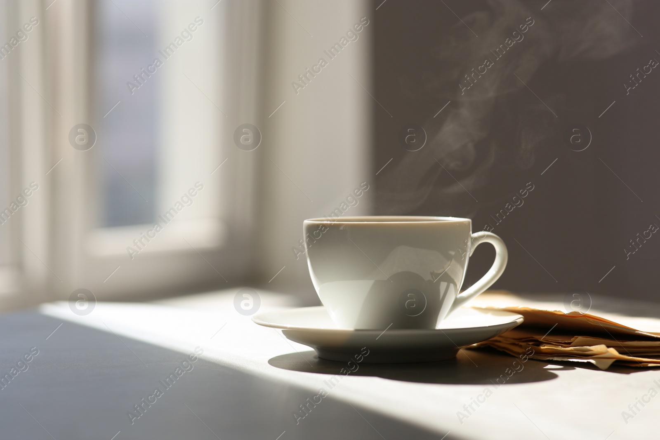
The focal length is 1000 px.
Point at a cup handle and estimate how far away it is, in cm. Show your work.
Location: (491, 271)
Edge pixels: (450, 313), (498, 237)
Span in the image = √((498 − 450)² + (313 − 237)²) = 90 px
True span ≈ 5.2 cm
Depth = focal length × true span ÷ span in the image = 1000 × 5.2 ÷ 90 = 57.8 cm
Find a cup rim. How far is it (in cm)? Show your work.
Location: (392, 221)
Edge pixels: (303, 222), (471, 220)
Span in the image = √((471 − 303)² + (222 − 220)²) = 168 px
True span ≈ 9.9 cm
Depth = focal length × true span ÷ span in the image = 1000 × 9.9 ÷ 168 = 58.9 cm
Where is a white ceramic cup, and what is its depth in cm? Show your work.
Location: (394, 269)
Edge pixels: (311, 271), (505, 265)
Span in the image = √((505 − 311)² + (271 − 265)²) = 194 px
True span ≈ 10.6 cm
Depth = focal length × true span ÷ span in the image = 1000 × 10.6 ÷ 194 = 54.6 cm
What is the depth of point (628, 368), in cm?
53.6
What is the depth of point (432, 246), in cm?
54.3
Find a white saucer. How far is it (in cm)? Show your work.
Location: (389, 339)
Edge pixels: (252, 319), (519, 323)
Span in the image = √((519 − 252)² + (323 − 319)²) = 267 px
True span ≈ 14.3 cm
Depth = focal length × true span ÷ span in the image = 1000 × 14.3 ÷ 267 = 53.6 cm
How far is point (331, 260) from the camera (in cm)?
55.2
